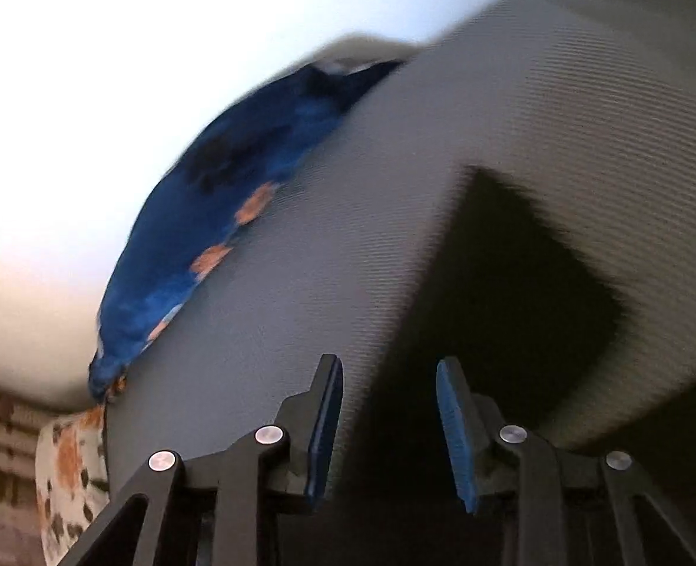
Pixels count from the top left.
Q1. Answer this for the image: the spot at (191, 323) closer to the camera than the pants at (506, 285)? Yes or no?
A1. no

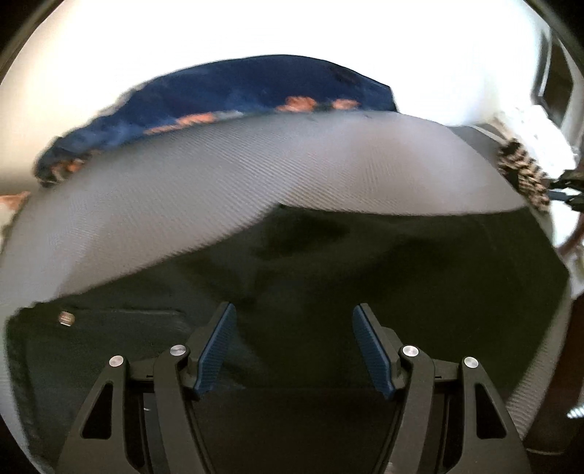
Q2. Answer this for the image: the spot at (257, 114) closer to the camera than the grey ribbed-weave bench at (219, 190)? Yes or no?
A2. no

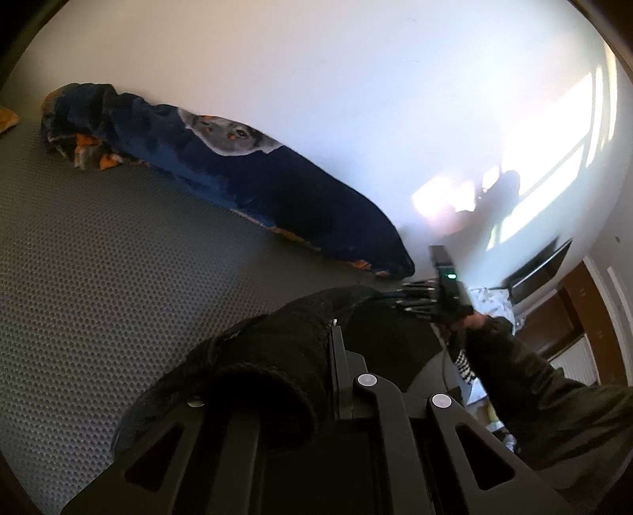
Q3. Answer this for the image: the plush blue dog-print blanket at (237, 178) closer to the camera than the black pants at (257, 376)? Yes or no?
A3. no

